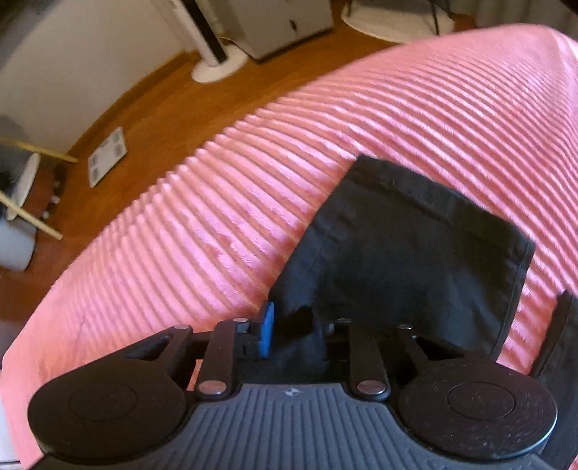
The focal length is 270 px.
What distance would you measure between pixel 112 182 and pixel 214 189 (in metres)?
1.115

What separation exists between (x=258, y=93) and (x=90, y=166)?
96.0 cm

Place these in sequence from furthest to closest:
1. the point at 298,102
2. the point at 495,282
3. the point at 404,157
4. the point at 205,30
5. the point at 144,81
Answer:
the point at 144,81 > the point at 205,30 > the point at 298,102 > the point at 404,157 > the point at 495,282

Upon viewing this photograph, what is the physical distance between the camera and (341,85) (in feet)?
0.760

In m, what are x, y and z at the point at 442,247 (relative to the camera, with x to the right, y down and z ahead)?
(0.093, 0.000, 0.154)

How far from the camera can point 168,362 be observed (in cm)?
6.4

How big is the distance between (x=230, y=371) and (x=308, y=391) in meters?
0.021

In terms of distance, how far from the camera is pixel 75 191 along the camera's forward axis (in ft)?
3.548

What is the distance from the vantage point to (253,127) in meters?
0.241

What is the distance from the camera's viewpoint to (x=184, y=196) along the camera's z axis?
0.223 meters

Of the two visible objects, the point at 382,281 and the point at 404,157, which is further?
the point at 404,157

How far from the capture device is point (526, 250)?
13.3 cm

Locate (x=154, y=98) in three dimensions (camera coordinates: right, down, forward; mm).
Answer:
(-705, -745, 1089)

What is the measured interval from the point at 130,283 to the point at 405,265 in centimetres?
21.5

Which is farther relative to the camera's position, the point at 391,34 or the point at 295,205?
the point at 391,34

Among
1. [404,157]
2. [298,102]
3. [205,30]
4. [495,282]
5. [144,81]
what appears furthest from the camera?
[144,81]

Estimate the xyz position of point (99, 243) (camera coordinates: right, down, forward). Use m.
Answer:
(-0.225, -0.003, 0.256)

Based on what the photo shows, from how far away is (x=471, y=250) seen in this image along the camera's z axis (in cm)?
14.8

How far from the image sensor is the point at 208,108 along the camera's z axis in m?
0.969

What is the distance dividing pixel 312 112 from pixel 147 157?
102.4 cm

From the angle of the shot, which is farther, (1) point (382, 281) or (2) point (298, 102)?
(2) point (298, 102)

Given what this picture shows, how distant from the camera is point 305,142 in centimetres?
20.5

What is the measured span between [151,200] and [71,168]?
1.551 meters
